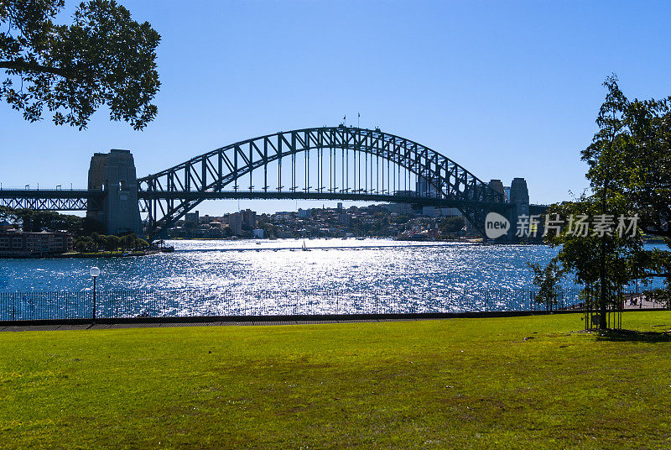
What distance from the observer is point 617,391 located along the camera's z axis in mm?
9328

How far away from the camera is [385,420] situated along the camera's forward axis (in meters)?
8.39

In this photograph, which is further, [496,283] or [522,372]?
[496,283]

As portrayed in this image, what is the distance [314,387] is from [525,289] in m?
53.4

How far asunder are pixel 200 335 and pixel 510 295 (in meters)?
38.6

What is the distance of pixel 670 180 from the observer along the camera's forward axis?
747 inches

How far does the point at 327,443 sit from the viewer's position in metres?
7.54

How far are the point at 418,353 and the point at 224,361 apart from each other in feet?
17.1

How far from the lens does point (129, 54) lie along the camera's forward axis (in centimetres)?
1095

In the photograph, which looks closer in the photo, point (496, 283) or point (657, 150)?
point (657, 150)

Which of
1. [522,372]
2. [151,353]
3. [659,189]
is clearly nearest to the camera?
[522,372]

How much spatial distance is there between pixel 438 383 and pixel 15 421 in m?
7.37

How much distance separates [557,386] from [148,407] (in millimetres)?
7342

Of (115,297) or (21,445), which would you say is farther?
(115,297)

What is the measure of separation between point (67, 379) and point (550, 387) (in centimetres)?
975

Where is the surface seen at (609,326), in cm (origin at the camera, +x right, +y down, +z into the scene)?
(1086, 401, 2122)

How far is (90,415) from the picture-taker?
8.90m

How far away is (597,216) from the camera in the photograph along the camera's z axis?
58.5ft

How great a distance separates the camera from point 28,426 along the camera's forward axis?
27.3ft

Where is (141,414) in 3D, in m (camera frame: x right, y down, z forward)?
(-3.23, 3.15, 8.90)

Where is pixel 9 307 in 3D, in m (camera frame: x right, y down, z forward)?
(-27.46, 6.96, 45.09)

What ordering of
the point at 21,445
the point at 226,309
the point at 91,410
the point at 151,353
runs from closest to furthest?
the point at 21,445 → the point at 91,410 → the point at 151,353 → the point at 226,309

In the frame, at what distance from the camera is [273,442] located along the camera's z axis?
764 cm
